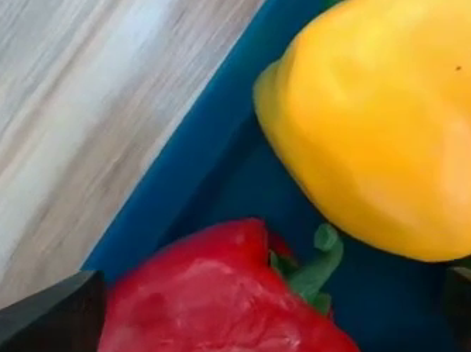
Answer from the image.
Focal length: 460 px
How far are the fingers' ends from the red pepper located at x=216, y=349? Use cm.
Approximately 2.6 cm.
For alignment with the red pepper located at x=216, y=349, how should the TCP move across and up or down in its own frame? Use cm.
1.5 cm left and 2.1 cm down.
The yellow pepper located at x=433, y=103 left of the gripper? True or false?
False.
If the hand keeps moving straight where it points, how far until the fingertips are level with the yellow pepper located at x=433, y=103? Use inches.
Approximately 0.5 in.
